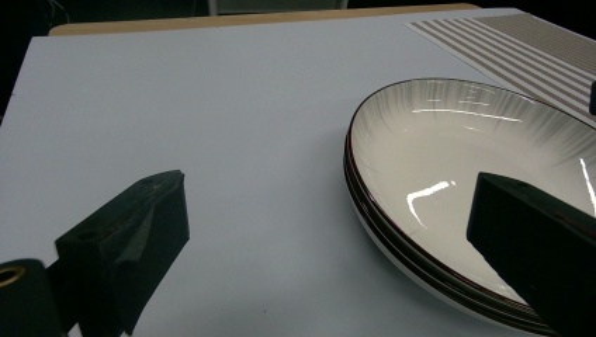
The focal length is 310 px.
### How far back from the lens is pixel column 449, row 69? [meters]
roughly 0.374 meters

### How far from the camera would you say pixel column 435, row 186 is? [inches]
roughly 8.6 inches

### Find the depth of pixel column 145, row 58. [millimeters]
roughly 327 millimeters

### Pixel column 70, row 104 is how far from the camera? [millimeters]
roughly 258 millimeters

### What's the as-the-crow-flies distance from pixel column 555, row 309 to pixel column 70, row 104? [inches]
roughly 12.9 inches

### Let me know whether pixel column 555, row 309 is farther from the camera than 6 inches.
no

